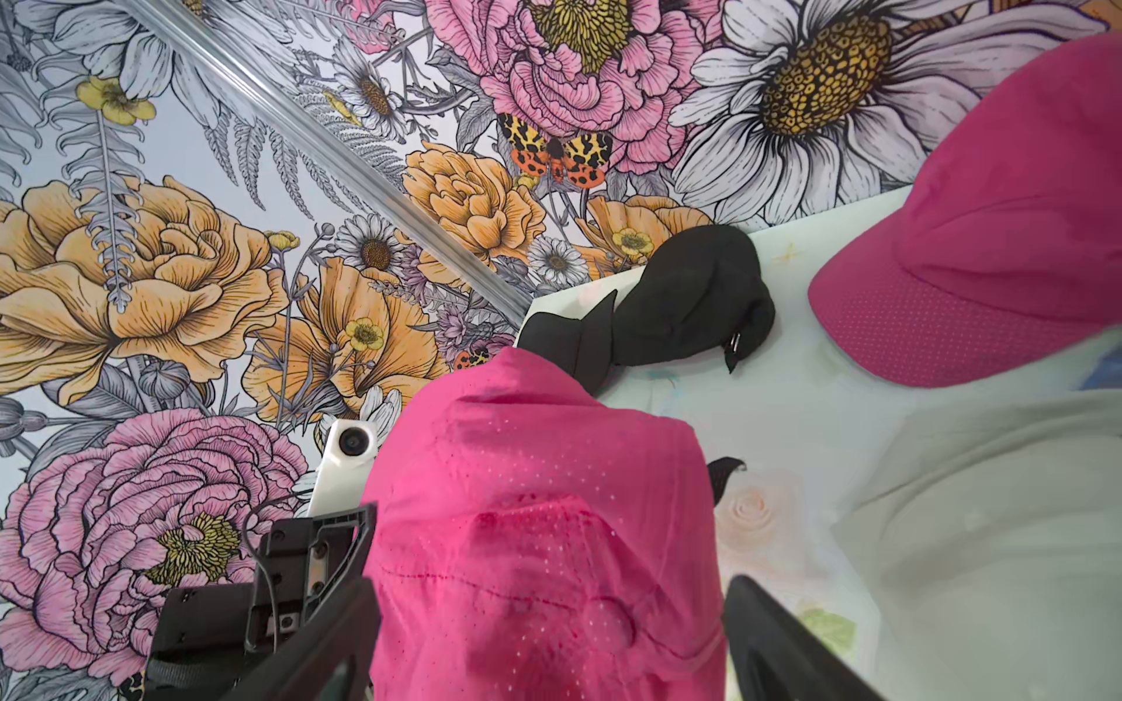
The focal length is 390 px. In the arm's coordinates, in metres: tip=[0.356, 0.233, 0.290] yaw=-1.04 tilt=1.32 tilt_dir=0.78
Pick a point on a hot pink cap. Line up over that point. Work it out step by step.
Hot pink cap: pixel (983, 278)
Spot straight below the gripper: (865, 699)
Gap right in the picture ≈ 0.177 m
Gap up in the picture ≈ 0.201 m
Picture right, in the arm's axes = (cos(yaw), sin(yaw)) = (cos(-1.04), sin(-1.04)) = (0.506, -0.862)
Picture up, in the arm's axes = (-sin(yaw), cos(yaw)) = (0.862, 0.506)
Move = gap right * picture right + gap up * picture up = 0.177 * (0.506, -0.862) + 0.201 * (0.862, 0.506) = (0.263, -0.051) m
New position = tip + move = (0.356, 0.233) + (0.263, -0.051) = (0.619, 0.182) m
Length of the move = sqrt(0.263^2 + (-0.051)^2) = 0.268 m
Lined up already (within 0.02 m)? 0.268 >= 0.02, so no
